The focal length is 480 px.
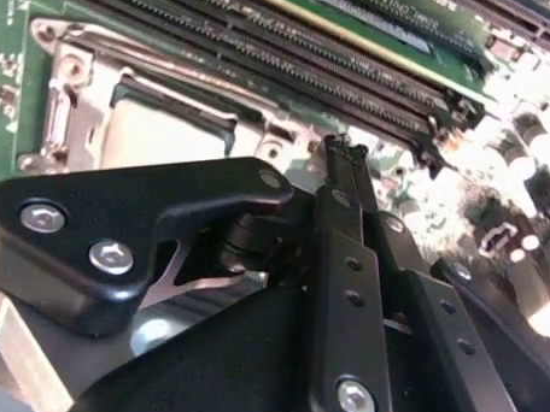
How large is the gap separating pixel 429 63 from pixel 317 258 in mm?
61

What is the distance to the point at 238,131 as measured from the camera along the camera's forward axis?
0.160 meters

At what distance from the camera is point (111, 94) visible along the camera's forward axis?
15.7 centimetres

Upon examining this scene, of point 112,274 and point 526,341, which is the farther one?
point 526,341

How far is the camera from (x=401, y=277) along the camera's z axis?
10.0 centimetres

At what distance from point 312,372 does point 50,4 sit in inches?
5.53

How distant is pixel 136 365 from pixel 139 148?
0.114 metres

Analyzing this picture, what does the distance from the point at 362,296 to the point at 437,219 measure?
0.108 meters

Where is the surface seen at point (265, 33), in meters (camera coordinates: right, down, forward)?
(-0.003, -0.052, 0.142)

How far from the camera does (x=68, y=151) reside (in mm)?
176

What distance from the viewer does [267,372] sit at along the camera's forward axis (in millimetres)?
71

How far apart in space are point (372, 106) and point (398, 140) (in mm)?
14

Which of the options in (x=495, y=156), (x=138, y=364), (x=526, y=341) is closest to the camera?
(x=138, y=364)

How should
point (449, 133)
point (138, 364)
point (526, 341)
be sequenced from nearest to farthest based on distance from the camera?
point (138, 364)
point (526, 341)
point (449, 133)

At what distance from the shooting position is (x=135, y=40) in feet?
0.495

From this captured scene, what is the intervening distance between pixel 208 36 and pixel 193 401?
4.49 inches

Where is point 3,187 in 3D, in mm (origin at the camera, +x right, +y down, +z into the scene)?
(-43, -3, 77)

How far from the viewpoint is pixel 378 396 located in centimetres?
6.5

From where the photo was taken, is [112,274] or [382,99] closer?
[112,274]

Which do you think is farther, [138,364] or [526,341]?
[526,341]

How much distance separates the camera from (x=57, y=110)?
0.165 meters

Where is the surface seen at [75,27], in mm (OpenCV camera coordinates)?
(-62, -56, 150)

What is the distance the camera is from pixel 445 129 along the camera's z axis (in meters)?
0.142
